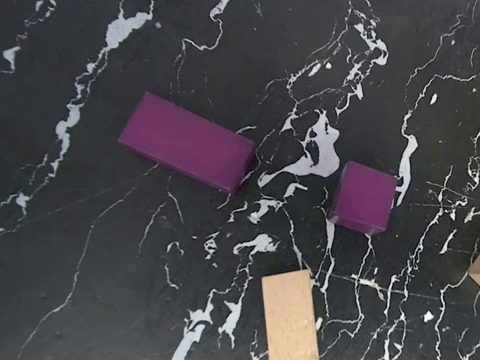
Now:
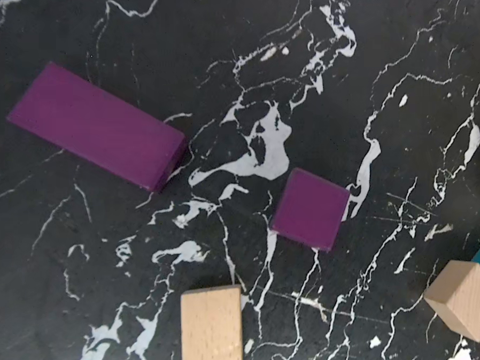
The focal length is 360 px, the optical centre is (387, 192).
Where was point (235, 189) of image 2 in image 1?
[296, 187]
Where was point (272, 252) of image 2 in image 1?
[332, 240]
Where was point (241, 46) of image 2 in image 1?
[292, 65]
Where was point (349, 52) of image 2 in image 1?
[382, 61]
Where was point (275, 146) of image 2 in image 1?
[326, 148]
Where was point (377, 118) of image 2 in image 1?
[412, 116]
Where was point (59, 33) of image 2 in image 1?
[148, 70]
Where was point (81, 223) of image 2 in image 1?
[175, 224]
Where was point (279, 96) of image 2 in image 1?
[326, 104]
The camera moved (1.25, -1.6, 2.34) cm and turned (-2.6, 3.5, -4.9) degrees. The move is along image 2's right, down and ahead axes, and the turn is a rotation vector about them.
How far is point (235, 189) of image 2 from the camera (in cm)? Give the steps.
Same point in image 1: (296, 187)
Lens distortion: small
Without the rotation = (296, 187) rotated by (2.6, -3.5, 4.9) degrees = (273, 162)
Shift in x = 273 - 235 = 38 px
Pixels from centre = 273 - 387 = -114 px
Depth = (focal length * move right - pixels from centre * move ahead) / shift = (360 * 1.25 - (-114) * 2.34) / 38 = (450 - (-266.76)) / 38 = 716.76 / 38 = 18.9 cm
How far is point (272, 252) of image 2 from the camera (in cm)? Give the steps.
Same point in image 1: (332, 240)
Lens distortion: small
Without the rotation = (332, 240) rotated by (2.6, -3.5, 4.9) degrees = (306, 218)
Shift in x = 306 - 272 = 34 px
Pixels from centre = 306 - 387 = -81 px
Depth = (focal length * move right - pixels from centre * move ahead) / shift = (360 * 1.25 - (-81) * 2.34) / 34 = (450 - (-189.54)) / 34 = 639.54 / 34 = 18.8 cm
